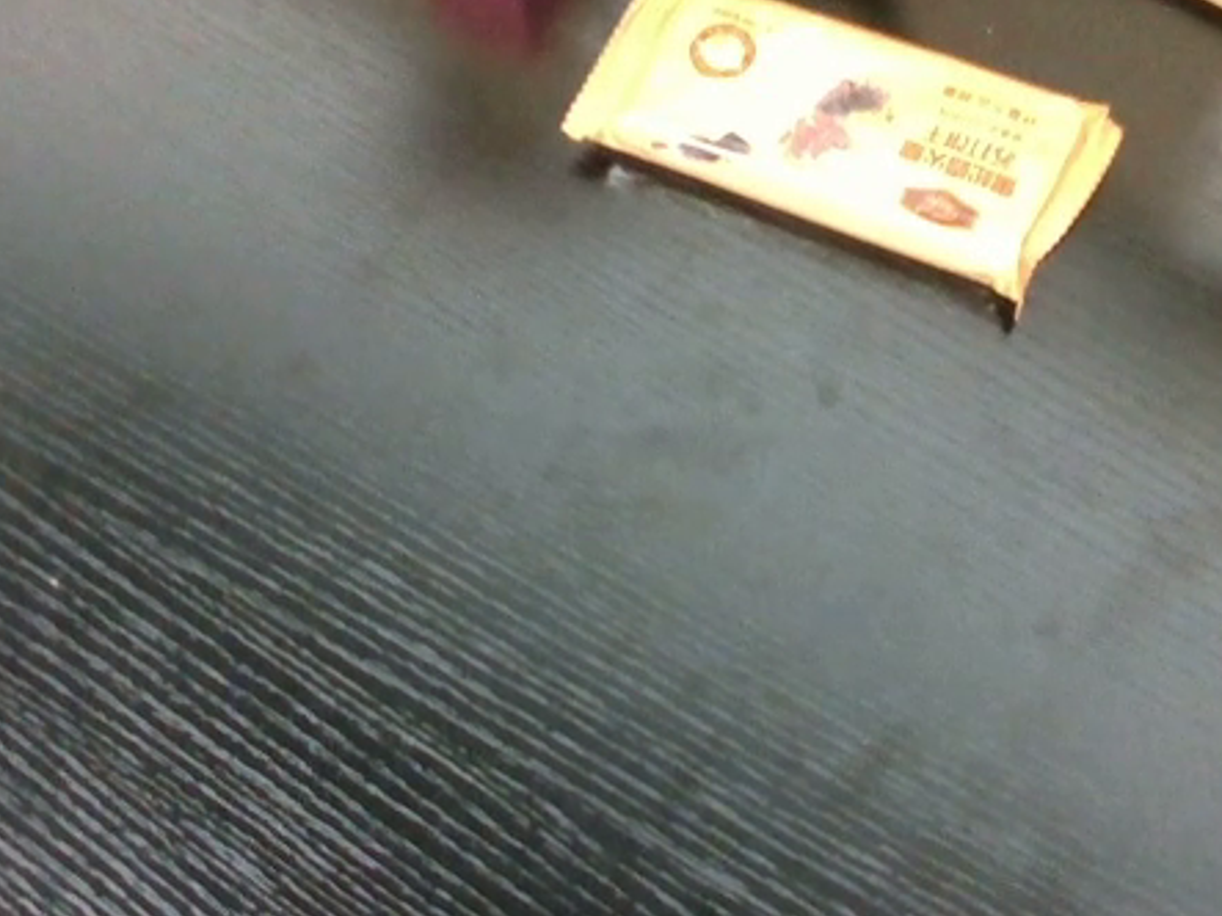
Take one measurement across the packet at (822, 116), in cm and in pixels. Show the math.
Real size ≈ 13.8 cm
Endpoints: (614, 37), (1078, 214)
Size in pixels = √((1078 - 614)² + (214 - 37)²) = 497 px
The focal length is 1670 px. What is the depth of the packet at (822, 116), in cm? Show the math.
Depth = focal length · real size / size in pixels = 1670 · 13.8 / 497 = 46.4 cm
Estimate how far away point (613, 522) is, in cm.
43.7
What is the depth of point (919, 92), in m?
0.461
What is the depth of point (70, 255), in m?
0.471
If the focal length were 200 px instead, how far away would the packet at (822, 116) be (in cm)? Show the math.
Depth = focal length · real size / size in pixels = 200 · 13.8 / 497 = 5.6 cm
